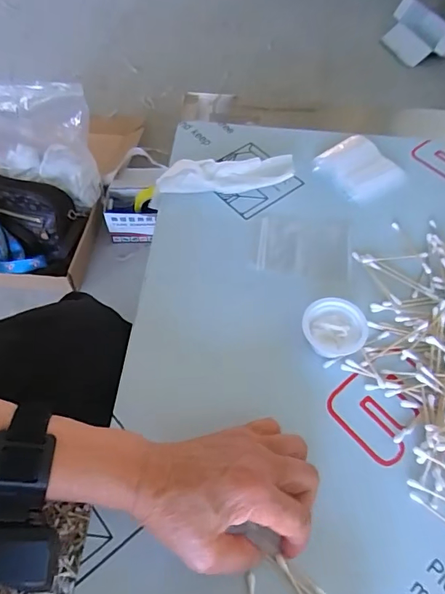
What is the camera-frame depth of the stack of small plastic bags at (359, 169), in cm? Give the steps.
Edge pixels: (333, 146), (385, 194)
Actual size across the view ≈ 8.2 cm
Size in the image = √((385 − 333)² + (194 − 146)²) = 71 px
Focal length ≈ 440 px
Distance from the camera = focal length × actual size ÷ size in the image = 440 × 8.2 ÷ 71 = 50.8 cm
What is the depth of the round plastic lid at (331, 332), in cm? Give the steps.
Edge pixels: (302, 328), (368, 328)
Actual size across the view ≈ 5.8 cm
Size in the image = 368 − 302 = 66 px
Distance from the camera = focal length × actual size ÷ size in the image = 440 × 5.8 ÷ 66 = 38.7 cm
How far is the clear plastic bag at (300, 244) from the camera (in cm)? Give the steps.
Edge pixels: (252, 243), (349, 252)
Actual size across the view ≈ 10.1 cm
Size in the image = √((349 − 252)² + (252 − 243)²) = 97 px
Distance from the camera = focal length × actual size ÷ size in the image = 440 × 10.1 ÷ 97 = 45.8 cm
